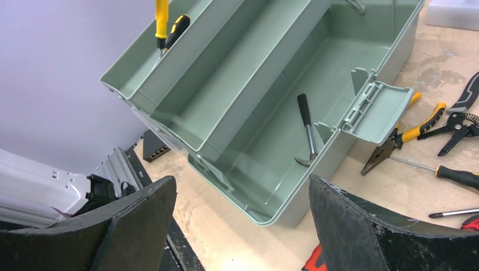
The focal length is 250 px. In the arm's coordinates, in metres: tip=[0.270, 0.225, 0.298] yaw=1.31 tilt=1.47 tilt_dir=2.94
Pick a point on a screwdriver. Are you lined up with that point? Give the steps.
Screwdriver: pixel (452, 174)
Spot straight below the gripper: (339, 260)
Error right in the picture ≈ 0.167 m
Error up in the picture ≈ 0.083 m
Picture right, in the arm's axes = (cos(yaw), sin(yaw)) = (cos(1.31), sin(1.31)) = (0.258, 0.966)
Picture up, in the arm's axes = (-sin(yaw), cos(yaw)) = (-0.966, 0.258)
Move = error right * picture right + error up * picture up = 0.167 * (0.258, 0.966) + 0.083 * (-0.966, 0.258) = (-0.037, 0.183) m
New position = tip + move = (0.270, 0.225) + (-0.037, 0.183) = (0.233, 0.408) m
Distance to move = sqrt((-0.037)^2 + 0.183^2) = 0.187 m
Lined up (within 0.02 m)? 0.187 >= 0.02, so no
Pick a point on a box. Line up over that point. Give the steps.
Box: pixel (293, 212)
Spot straight below the gripper: (339, 260)
Error right in the picture ≈ -0.038 m
Error up in the picture ≈ 0.057 m
Picture right, in the arm's axes = (cos(yaw), sin(yaw)) = (cos(1.31), sin(1.31)) = (0.258, 0.966)
Picture up, in the arm's axes = (-sin(yaw), cos(yaw)) = (-0.966, 0.258)
Move = error right * picture right + error up * picture up = -0.038 * (0.258, 0.966) + 0.057 * (-0.966, 0.258) = (-0.065, -0.022) m
New position = tip + move = (0.270, 0.225) + (-0.065, -0.022) = (0.205, 0.203) m
Distance to move = sqrt((-0.065)^2 + (-0.022)^2) = 0.069 m
Lined up before moving (within 0.02 m)? 0.069 >= 0.02, so no
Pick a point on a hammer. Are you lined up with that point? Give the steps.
Hammer: pixel (305, 114)
Spot straight below the gripper: (339, 260)
Error right in the picture ≈ -0.001 m
Error up in the picture ≈ 0.257 m
Picture right, in the arm's axes = (cos(yaw), sin(yaw)) = (cos(1.31), sin(1.31)) = (0.258, 0.966)
Picture up, in the arm's axes = (-sin(yaw), cos(yaw)) = (-0.966, 0.258)
Move = error right * picture right + error up * picture up = -0.001 * (0.258, 0.966) + 0.257 * (-0.966, 0.258) = (-0.249, 0.065) m
New position = tip + move = (0.270, 0.225) + (-0.249, 0.065) = (0.021, 0.290) m
Distance to move = sqrt((-0.249)^2 + 0.065^2) = 0.257 m
Lined up (within 0.02 m)? 0.257 >= 0.02, so no
